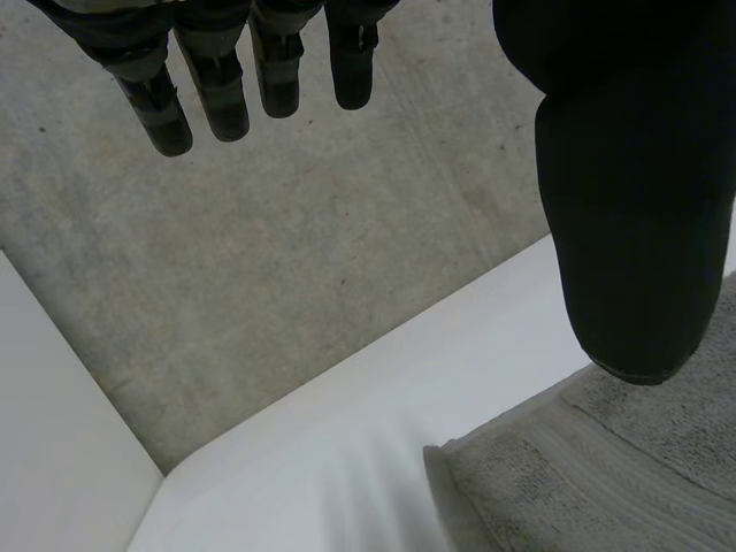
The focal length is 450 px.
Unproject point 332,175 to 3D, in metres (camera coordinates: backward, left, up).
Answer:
(-0.639, 0.051, 0.148)

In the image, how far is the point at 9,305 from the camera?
0.546m

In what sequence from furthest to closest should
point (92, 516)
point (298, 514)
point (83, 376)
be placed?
point (83, 376) → point (92, 516) → point (298, 514)

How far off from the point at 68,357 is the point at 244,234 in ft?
0.907

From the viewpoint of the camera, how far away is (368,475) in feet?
1.165

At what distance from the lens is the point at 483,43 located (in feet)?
2.160

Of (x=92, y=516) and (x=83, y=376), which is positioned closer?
(x=92, y=516)

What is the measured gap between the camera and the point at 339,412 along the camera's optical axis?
49.6cm

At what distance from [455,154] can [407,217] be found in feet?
0.390

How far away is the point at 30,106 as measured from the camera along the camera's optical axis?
22.35 inches

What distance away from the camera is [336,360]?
66.3cm

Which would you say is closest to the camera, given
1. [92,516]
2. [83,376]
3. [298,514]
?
[298,514]

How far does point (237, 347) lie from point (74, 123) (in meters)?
0.362

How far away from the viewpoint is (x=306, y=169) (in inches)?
24.88

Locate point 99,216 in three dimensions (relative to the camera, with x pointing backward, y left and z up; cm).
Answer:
(-59.4, 35.7, 8.4)

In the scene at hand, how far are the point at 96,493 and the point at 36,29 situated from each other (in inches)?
22.24

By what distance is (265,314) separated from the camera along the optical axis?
642 mm

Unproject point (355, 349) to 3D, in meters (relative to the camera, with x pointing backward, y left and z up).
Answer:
(-0.667, 0.019, -0.102)

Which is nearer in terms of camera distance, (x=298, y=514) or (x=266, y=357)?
(x=298, y=514)

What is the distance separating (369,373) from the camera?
0.554 m

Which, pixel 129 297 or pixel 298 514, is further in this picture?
pixel 129 297

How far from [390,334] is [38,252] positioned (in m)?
0.485

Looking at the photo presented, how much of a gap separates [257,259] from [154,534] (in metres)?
0.345
